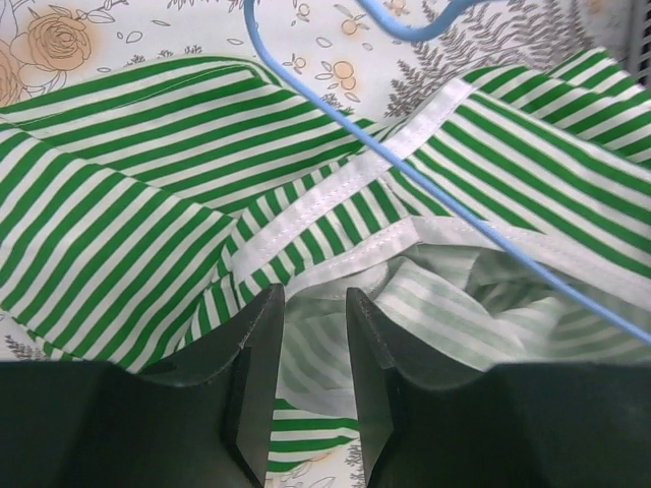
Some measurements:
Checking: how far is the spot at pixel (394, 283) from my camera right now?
Somewhere near 17 centimeters.
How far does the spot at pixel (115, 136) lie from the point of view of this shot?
Approximately 20 centimeters.
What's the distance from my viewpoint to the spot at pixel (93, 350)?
It's about 19 centimeters away.
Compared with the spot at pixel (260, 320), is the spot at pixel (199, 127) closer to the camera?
no
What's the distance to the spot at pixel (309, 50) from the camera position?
Estimated at 22 centimeters.
